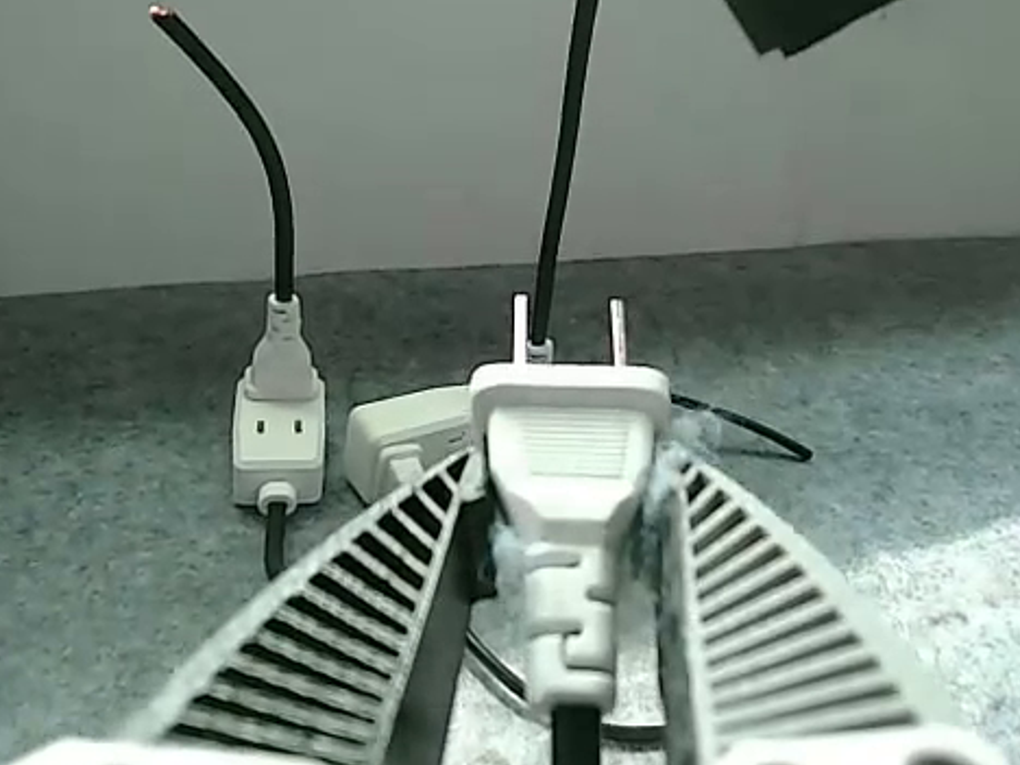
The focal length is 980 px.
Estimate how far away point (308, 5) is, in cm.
39.6
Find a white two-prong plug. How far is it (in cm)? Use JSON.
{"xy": [277, 402], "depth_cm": 33.1}
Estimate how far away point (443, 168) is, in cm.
45.4
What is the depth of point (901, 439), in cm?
41.1
